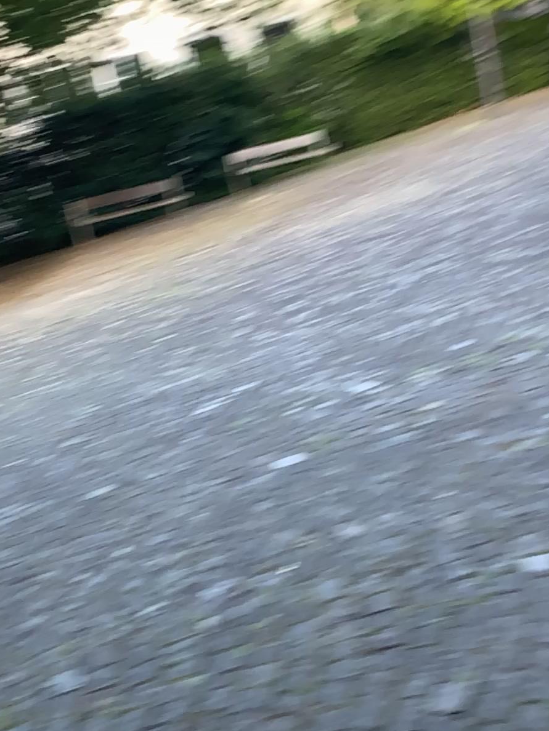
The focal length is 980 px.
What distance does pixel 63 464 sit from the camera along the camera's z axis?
475 centimetres

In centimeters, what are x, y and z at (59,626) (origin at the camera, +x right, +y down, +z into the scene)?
(-67, 80, 311)

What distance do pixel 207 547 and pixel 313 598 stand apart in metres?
0.64

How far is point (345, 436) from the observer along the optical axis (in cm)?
397

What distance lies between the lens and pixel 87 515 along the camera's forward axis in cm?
400

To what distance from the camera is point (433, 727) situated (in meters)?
2.13

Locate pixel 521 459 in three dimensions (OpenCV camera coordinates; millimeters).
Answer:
(807, 307, 3249)

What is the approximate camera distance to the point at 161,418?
5.01m

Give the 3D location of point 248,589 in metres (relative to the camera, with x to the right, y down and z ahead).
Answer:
(-0.08, 0.66, 2.99)

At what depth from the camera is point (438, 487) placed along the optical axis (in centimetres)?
325

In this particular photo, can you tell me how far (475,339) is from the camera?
4.64m

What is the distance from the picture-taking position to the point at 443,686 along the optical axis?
2.26 metres

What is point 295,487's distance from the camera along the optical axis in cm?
364
